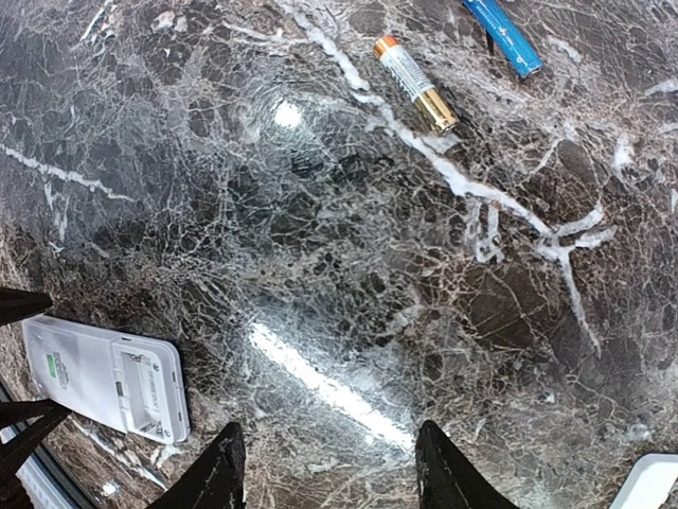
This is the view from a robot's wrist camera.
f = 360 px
Question: how far behind the batteries seen at (415, 81), depth-wise, is the spot at pixel (244, 28), in inches? Roughly is fine.
Answer: 1

Question: Camera-to-spot at pixel (560, 117) range, in inches? Roughly is fine.
Answer: 4

Question: Which is closer to where the photo was taken from, the spot at pixel (227, 462) or the spot at pixel (399, 39)?
Answer: spot at pixel (227, 462)

Question: The spot at pixel (175, 125) and the batteries seen at (415, 81): distance, in inches? Roughly is fine.
Answer: 4

